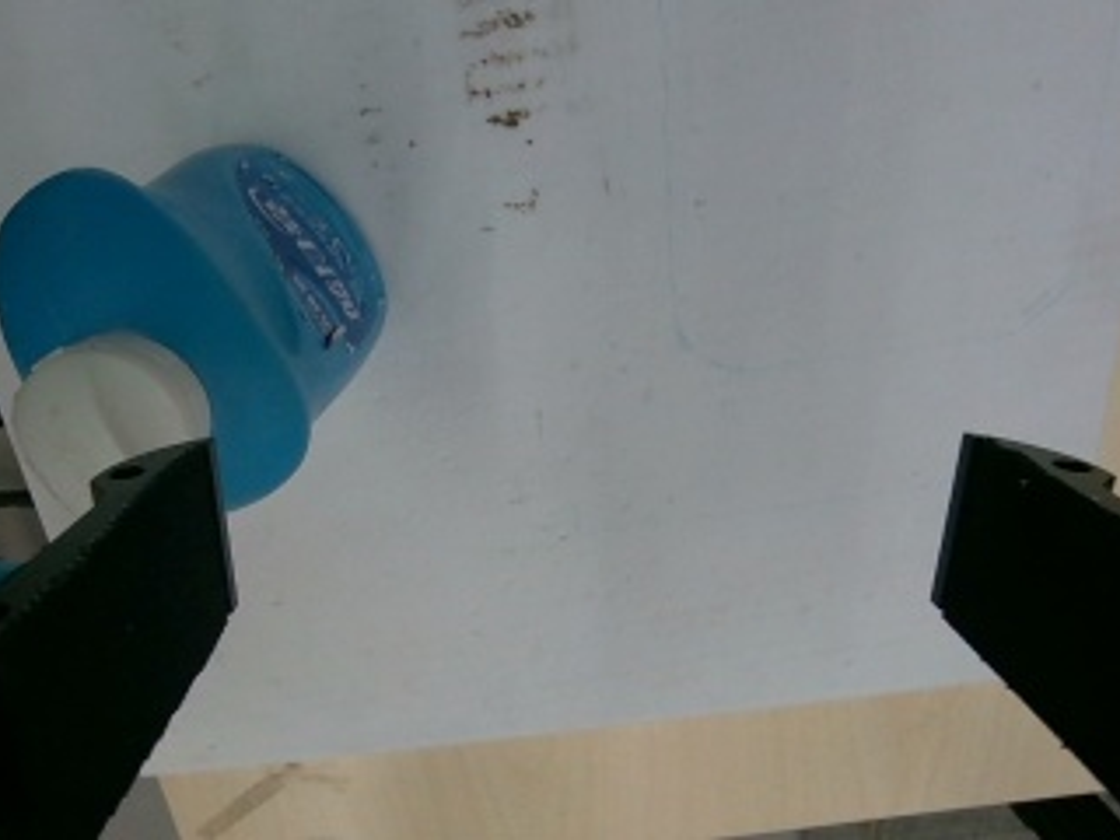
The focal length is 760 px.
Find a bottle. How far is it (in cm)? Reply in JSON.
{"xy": [197, 316], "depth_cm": 15.7}
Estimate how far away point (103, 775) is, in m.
0.072
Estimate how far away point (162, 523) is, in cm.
8.5
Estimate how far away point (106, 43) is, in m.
0.285
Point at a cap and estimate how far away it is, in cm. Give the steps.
Position in the image: (103, 414)
Edge pixels: (20, 464), (182, 361)
Size in pixels = √((182 - 20)² + (464 - 361)²) = 192 px
Physical size ≈ 3.3 cm
Depth = focal length · physical size / size in pixels = 760 · 3.3 / 192 = 13.1 cm
